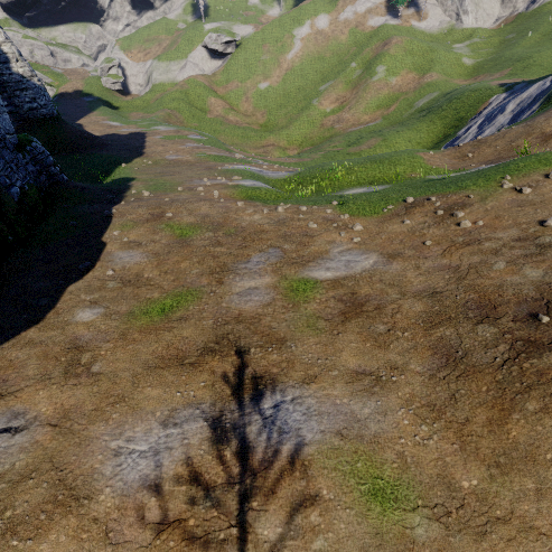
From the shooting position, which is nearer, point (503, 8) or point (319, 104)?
point (319, 104)

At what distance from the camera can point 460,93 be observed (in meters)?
41.5

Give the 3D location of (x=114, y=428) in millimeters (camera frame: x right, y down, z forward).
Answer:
(-2492, 2377, 5579)

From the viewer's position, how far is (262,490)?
188 inches

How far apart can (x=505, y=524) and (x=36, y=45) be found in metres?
95.6

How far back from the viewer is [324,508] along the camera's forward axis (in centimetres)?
455

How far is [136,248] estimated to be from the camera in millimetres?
11048

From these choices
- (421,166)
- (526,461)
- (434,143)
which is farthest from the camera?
(434,143)

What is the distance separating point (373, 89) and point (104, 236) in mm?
55237

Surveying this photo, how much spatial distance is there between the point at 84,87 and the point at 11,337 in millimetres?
72298

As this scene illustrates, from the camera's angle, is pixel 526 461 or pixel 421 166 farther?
pixel 421 166

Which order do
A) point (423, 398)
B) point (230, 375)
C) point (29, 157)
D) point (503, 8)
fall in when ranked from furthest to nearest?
point (503, 8) → point (29, 157) → point (230, 375) → point (423, 398)

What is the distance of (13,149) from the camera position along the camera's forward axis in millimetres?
15302

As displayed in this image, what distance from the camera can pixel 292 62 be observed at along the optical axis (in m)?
67.0

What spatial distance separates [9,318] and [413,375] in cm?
859

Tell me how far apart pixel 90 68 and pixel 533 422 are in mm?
90171

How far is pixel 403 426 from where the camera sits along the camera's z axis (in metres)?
5.37

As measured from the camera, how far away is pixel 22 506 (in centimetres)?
461

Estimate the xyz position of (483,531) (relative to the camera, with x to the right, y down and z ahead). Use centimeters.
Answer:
(256, 316, 416)

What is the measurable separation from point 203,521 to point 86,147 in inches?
1328

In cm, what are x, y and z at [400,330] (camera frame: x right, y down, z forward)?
(250, 111, 701)

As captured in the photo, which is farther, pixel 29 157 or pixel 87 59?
pixel 87 59

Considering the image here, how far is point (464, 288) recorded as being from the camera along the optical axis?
7.50 metres
